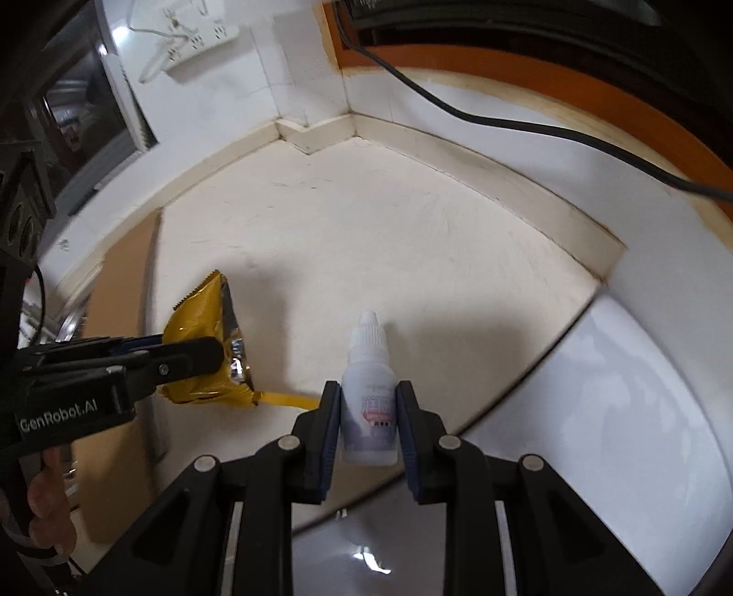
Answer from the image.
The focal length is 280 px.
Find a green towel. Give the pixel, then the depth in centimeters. can't see any green towel
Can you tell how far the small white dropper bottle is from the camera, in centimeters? 10.7 cm
